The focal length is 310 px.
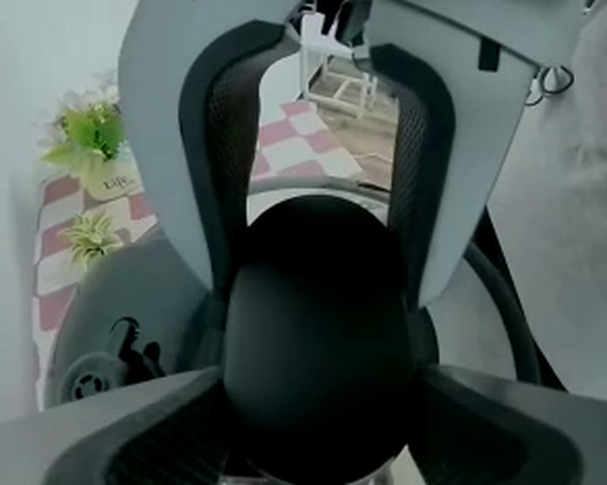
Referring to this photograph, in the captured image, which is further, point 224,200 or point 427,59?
point 224,200

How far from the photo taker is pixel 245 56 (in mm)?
82

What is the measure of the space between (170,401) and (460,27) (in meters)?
0.122

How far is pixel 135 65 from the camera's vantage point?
8.4cm

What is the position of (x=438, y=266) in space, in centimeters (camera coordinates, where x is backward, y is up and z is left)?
(-11.0, -0.9, -4.9)

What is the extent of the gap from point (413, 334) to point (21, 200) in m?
0.714

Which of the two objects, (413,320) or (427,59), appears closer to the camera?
(427,59)

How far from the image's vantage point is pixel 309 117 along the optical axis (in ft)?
2.065

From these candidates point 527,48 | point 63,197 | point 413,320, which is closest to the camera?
point 527,48

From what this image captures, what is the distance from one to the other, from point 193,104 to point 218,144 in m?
0.016

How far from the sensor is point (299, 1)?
0.071m

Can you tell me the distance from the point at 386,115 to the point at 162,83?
6.455 ft

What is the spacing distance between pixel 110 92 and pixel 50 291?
344 mm

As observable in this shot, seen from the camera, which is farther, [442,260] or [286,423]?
[442,260]

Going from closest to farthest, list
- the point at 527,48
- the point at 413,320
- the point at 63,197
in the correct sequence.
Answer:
1. the point at 527,48
2. the point at 413,320
3. the point at 63,197

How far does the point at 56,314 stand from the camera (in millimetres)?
394

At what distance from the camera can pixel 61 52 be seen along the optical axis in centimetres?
45.4

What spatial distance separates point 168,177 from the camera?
0.101 m

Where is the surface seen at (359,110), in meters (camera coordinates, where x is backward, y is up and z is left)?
(-1.777, 0.798, -0.339)

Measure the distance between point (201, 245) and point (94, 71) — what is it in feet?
2.302

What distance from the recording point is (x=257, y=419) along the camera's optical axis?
0.078 metres

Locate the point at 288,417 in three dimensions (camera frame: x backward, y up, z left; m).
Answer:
(-0.078, -0.047, 0.004)

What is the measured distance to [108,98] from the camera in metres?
0.407
